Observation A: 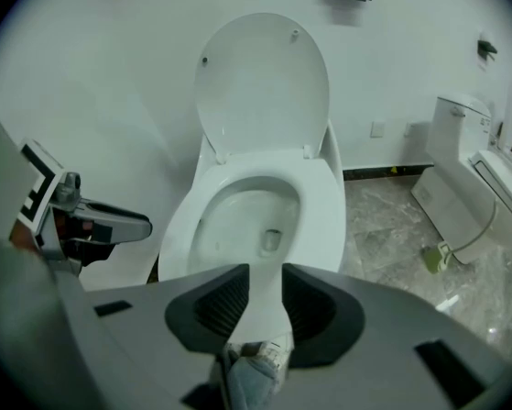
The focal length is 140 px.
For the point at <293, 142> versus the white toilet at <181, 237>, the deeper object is the point at <293, 142>.
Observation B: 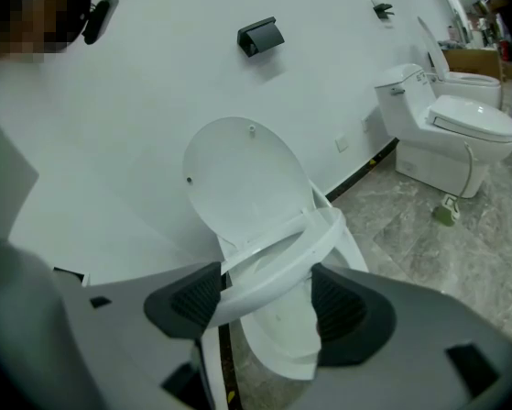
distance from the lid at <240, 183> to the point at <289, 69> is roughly 606 mm
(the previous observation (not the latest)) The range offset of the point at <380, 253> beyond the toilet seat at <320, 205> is 248 mm.
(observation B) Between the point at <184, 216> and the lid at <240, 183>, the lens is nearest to the lid at <240, 183>.
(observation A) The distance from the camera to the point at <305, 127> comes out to 309 mm.
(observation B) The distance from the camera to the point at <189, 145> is 368 mm.
